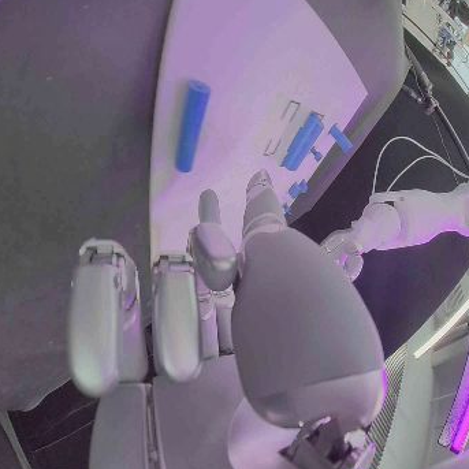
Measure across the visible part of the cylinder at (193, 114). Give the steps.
Real size ≈ 4.7 cm
Endpoints: (182, 171), (200, 83)
Size in pixels = sqrt((200 - 182)^2 + (171 - 83)^2) = 90 px
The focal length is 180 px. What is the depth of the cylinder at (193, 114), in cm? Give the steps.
Depth = focal length * real size / size in pixels = 180 * 4.7 / 90 = 9.4 cm
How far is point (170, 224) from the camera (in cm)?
17.3
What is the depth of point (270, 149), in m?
0.19
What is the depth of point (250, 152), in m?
0.18
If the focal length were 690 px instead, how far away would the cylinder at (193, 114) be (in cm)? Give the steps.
Depth = focal length * real size / size in pixels = 690 * 4.7 / 90 = 36.0 cm
